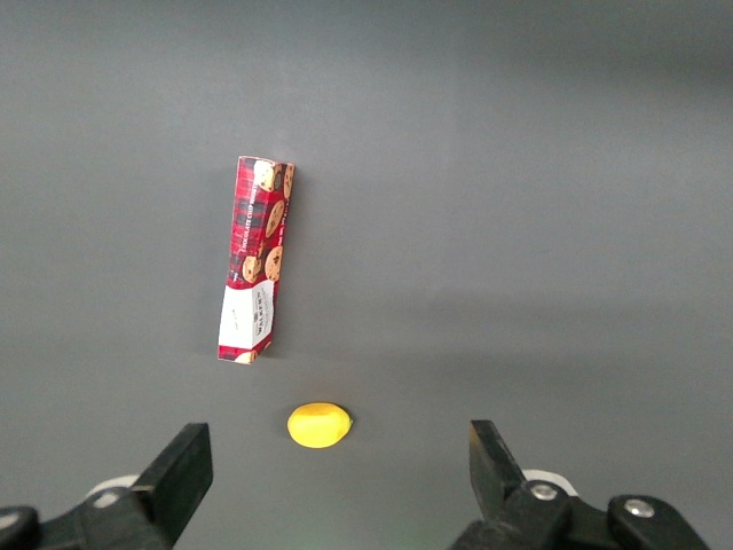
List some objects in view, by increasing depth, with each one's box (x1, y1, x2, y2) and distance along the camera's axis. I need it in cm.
red cookie box: [218, 156, 294, 363]; 46.6 cm
yellow lemon: [287, 402, 353, 448]; 56.8 cm

